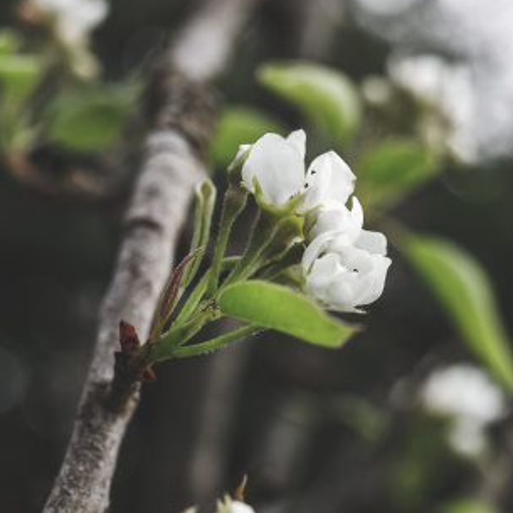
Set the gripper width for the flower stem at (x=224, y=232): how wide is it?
approximately 0.2 centimeters
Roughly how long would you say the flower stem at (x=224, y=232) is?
approximately 2.5 centimeters
